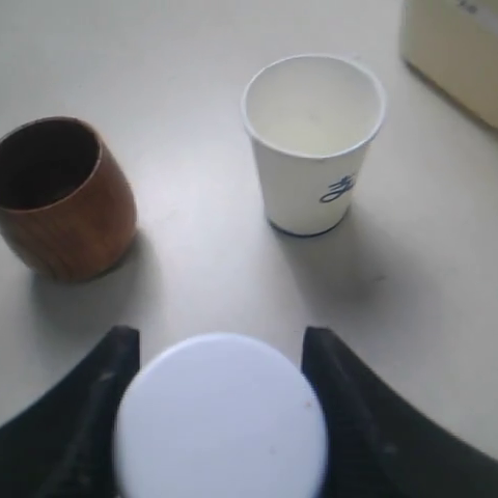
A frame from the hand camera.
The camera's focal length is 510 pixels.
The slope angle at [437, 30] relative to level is 86°.
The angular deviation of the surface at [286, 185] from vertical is 8°.
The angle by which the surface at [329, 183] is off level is 80°.
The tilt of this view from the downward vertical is 33°.
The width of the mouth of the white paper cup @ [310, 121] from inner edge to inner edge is 7.0cm.
